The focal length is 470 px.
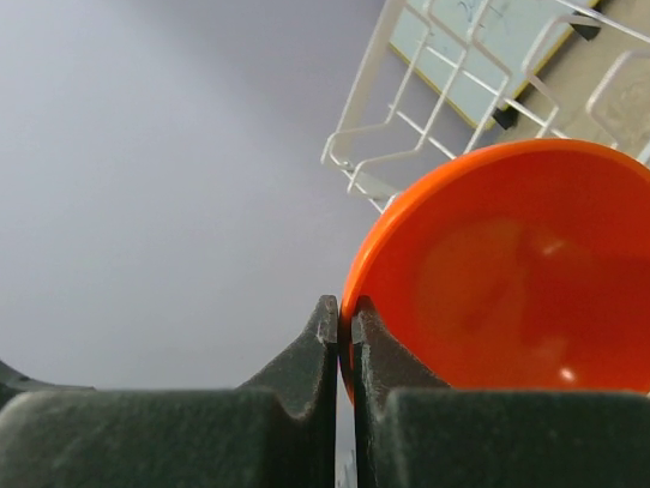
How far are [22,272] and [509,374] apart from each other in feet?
2.376

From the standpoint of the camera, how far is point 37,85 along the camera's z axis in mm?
671

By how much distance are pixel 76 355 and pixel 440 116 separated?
0.637 metres

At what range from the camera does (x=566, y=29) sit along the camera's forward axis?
0.488 m

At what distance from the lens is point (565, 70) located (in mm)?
502

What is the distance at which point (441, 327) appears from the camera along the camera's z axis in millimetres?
170

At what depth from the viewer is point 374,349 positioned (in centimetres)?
9.6

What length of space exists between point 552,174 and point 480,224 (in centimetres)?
2.9

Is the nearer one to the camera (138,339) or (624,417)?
(624,417)

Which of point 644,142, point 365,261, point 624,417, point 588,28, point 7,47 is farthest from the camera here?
point 7,47

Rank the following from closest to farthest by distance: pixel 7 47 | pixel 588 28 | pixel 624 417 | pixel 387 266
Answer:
pixel 624 417 < pixel 387 266 < pixel 588 28 < pixel 7 47

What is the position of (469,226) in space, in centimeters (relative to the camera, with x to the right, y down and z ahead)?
(4.8, -0.6, 15.5)

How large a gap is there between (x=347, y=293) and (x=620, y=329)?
10.3cm

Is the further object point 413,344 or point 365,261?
point 413,344

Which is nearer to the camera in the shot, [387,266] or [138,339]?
[387,266]

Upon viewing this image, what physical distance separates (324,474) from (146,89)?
27.92 inches

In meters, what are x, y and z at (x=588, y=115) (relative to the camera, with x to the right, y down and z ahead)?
(0.242, -0.118, 0.420)

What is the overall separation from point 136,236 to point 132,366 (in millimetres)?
193

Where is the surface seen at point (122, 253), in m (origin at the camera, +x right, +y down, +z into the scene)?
(-0.291, 0.014, 0.692)

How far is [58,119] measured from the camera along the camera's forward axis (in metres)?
0.676

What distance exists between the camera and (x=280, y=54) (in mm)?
674

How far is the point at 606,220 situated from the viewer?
0.473 feet

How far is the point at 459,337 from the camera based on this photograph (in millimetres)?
173
